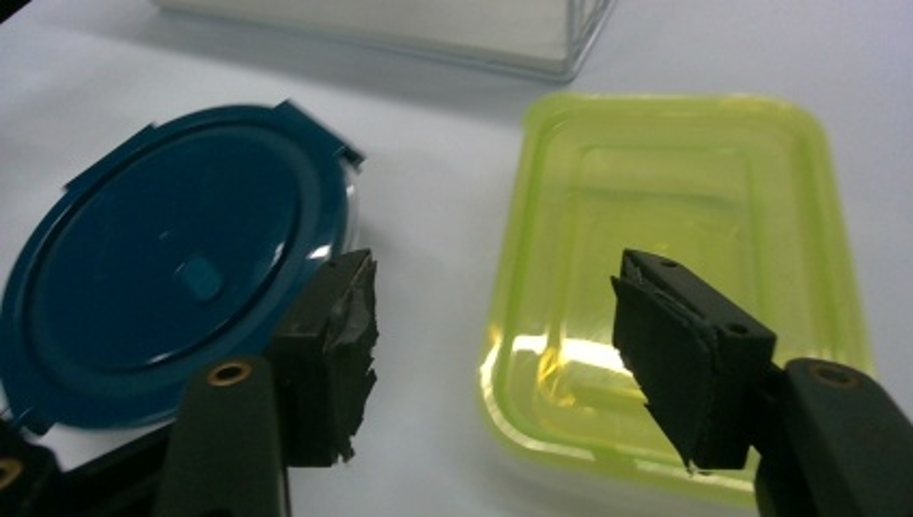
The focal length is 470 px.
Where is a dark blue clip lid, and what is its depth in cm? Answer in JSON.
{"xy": [188, 233], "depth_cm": 19.2}
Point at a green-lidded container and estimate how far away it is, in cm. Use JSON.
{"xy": [690, 177], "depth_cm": 23.5}
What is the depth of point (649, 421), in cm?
18.3
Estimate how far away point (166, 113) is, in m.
0.349
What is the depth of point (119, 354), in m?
0.172
